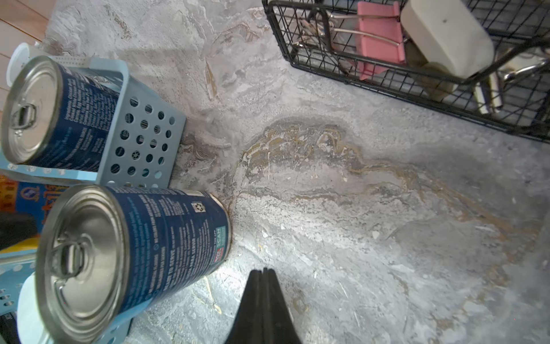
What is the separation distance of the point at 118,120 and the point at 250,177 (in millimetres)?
127

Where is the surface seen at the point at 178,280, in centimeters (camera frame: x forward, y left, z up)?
(13.6, 6.2, -7.3)

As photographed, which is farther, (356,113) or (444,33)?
(356,113)

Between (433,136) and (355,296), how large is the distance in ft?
0.437

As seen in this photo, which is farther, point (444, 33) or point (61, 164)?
point (61, 164)

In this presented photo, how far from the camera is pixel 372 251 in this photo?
0.155m

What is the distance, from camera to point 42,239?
12.5 cm

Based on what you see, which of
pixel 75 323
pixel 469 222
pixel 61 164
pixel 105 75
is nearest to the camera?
pixel 75 323

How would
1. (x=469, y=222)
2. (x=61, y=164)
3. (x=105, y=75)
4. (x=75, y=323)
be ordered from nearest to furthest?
(x=75, y=323)
(x=469, y=222)
(x=61, y=164)
(x=105, y=75)

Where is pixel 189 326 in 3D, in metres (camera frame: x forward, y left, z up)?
(0.207, 0.082, -0.157)

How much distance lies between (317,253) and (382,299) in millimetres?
55

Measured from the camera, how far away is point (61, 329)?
0.109 metres

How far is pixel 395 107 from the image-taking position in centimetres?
16.3

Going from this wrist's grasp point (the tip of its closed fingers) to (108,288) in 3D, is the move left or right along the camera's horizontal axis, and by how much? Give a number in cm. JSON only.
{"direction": "left", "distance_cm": 8.4}

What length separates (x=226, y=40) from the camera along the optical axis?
24.3cm

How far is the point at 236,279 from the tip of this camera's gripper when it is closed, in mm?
116

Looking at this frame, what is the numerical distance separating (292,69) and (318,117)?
0.059m

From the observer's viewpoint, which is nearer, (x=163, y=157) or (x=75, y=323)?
(x=75, y=323)

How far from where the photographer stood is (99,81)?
204mm

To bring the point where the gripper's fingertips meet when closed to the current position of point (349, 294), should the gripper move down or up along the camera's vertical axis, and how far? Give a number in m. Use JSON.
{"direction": "down", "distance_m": 0.044}

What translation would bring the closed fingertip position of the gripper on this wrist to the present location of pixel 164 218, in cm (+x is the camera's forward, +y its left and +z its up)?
(3.5, 6.9, 2.0)

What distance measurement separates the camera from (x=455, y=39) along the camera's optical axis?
4.74 inches

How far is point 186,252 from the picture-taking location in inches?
5.53

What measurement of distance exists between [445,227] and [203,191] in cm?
22.0

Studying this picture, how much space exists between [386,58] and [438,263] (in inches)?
5.74

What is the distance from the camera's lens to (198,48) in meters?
0.259

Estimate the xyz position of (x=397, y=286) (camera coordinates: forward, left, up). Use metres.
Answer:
(0.146, -0.100, -0.083)
